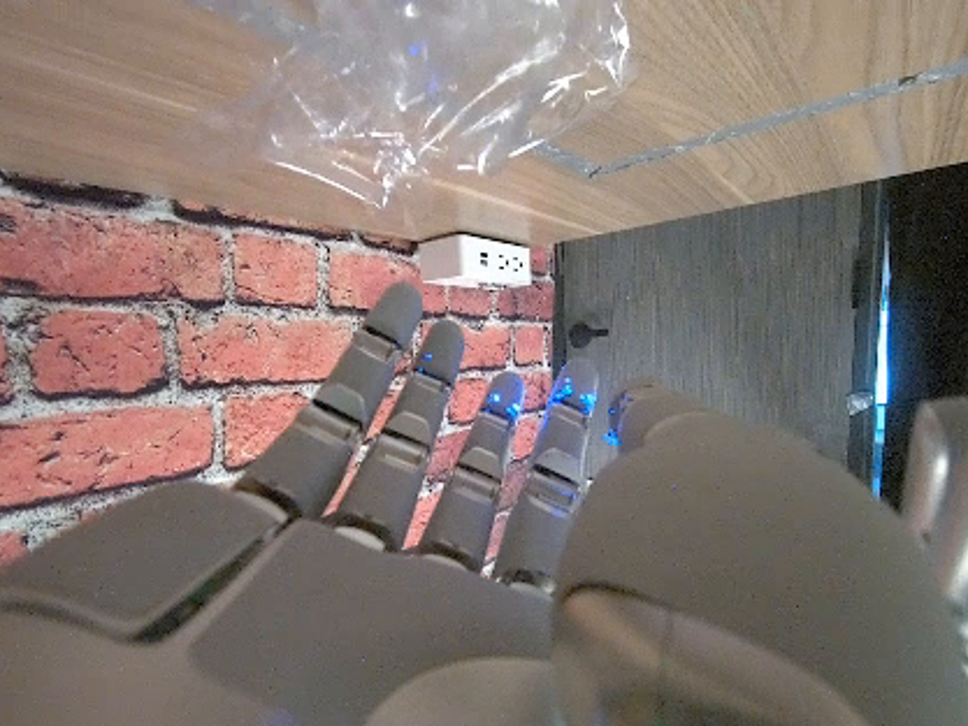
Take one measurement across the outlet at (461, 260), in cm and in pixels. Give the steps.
Actual size ≈ 14.3 cm
Endpoints: (419, 260), (528, 260)
Size in pixels = 528 - 419 = 109 px
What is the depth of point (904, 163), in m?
0.42
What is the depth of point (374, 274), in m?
0.59
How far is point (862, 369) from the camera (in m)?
1.42
